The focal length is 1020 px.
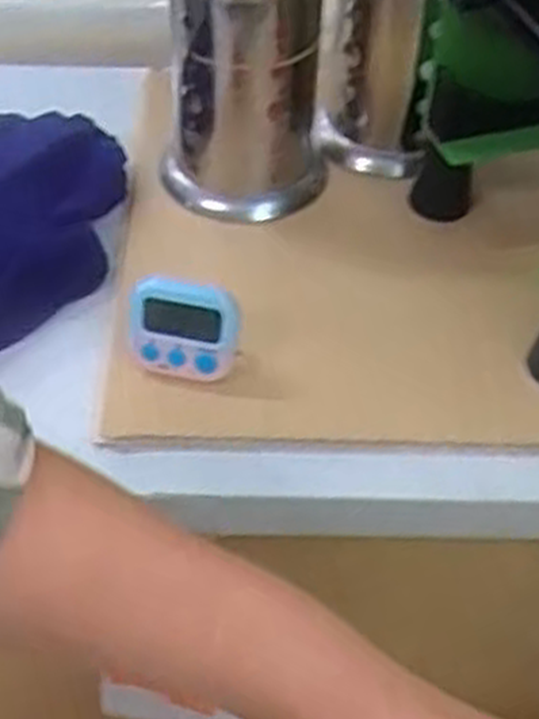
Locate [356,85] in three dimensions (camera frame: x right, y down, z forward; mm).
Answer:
(65, -204, 765)

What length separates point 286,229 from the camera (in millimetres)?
733

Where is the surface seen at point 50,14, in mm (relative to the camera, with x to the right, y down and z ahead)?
(-206, -325, 960)

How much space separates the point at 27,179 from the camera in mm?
692

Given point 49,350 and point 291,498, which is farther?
point 49,350

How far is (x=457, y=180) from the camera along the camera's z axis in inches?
27.93

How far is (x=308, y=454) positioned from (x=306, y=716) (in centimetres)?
27.9

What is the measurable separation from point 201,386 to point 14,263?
0.518 ft

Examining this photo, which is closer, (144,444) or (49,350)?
(144,444)

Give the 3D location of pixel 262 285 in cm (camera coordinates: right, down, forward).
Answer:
(-0.5, -4.9, 66.7)

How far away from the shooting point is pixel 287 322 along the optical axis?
651 millimetres

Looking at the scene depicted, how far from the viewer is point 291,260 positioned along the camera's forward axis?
702mm

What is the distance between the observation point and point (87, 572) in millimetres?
320

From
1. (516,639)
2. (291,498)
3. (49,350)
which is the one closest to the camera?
(291,498)

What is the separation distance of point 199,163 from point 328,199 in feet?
0.32

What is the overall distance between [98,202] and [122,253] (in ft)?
0.13

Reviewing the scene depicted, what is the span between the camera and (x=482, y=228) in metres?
0.74

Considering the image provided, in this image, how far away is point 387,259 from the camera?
0.71 m

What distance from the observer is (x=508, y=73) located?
2.273 ft

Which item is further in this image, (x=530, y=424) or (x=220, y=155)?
(x=220, y=155)

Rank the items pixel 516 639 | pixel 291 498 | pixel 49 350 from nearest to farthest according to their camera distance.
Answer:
pixel 291 498
pixel 49 350
pixel 516 639

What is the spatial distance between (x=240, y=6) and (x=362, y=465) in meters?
0.29

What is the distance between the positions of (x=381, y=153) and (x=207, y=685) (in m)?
0.54
